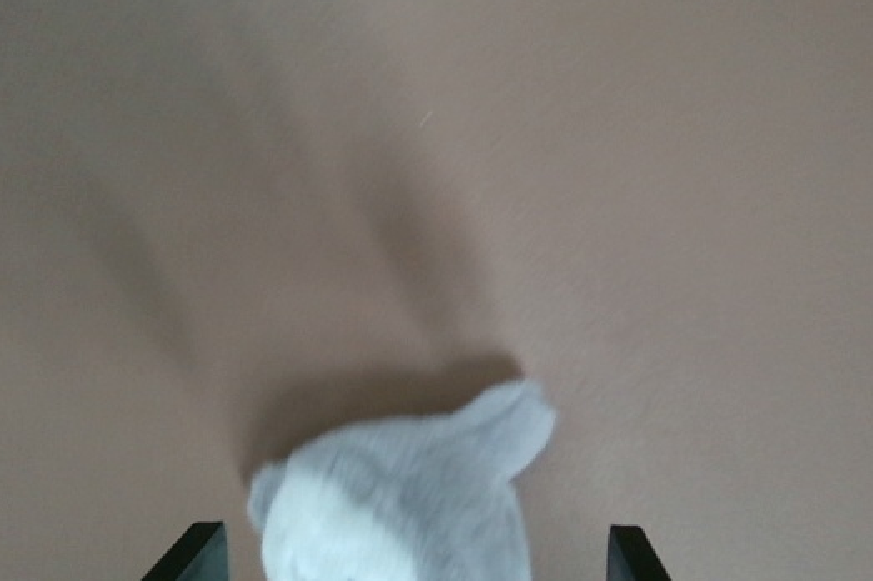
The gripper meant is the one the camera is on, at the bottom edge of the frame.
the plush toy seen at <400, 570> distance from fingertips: 0.02m
